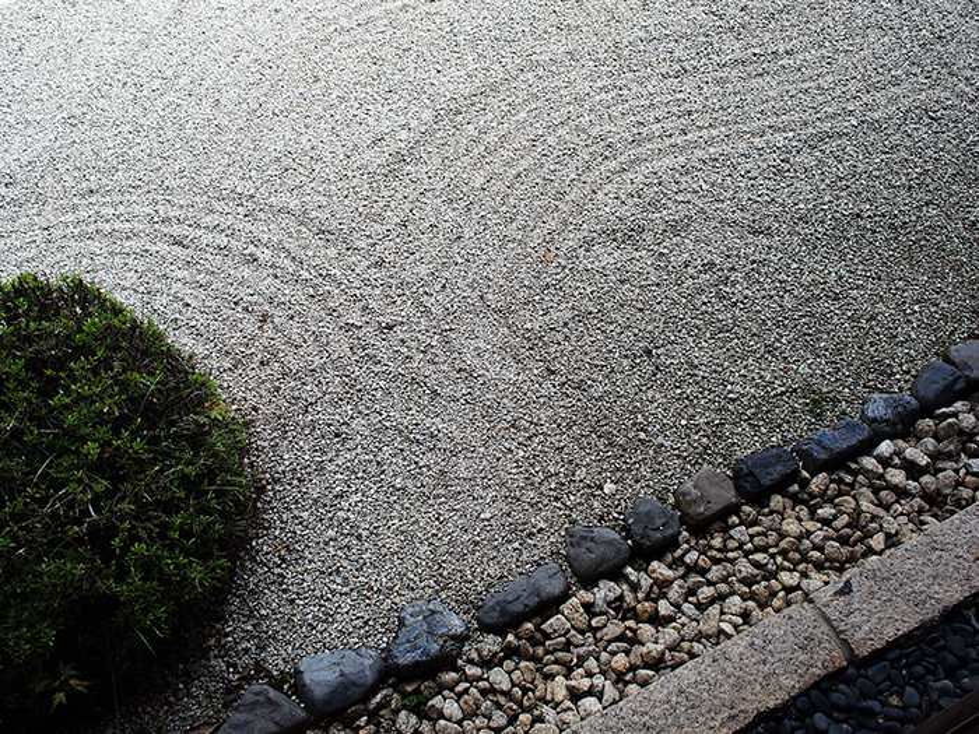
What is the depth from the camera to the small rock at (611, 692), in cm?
210.7
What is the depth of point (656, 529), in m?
2.35
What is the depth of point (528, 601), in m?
2.21
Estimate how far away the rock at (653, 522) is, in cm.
239.6
